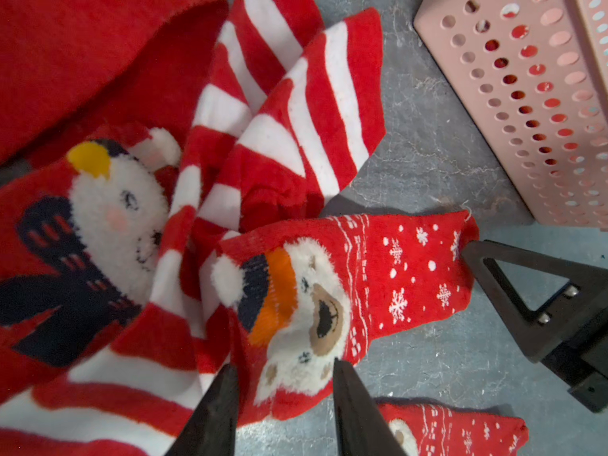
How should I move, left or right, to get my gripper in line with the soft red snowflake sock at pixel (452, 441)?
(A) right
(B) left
(A)
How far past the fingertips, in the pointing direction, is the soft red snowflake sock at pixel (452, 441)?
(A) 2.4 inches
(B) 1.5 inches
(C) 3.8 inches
(A)
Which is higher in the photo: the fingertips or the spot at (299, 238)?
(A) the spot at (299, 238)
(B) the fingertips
(A)
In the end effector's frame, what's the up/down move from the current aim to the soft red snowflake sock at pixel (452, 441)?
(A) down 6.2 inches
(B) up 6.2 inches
(A)
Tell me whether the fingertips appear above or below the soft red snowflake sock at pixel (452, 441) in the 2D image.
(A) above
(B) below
(A)
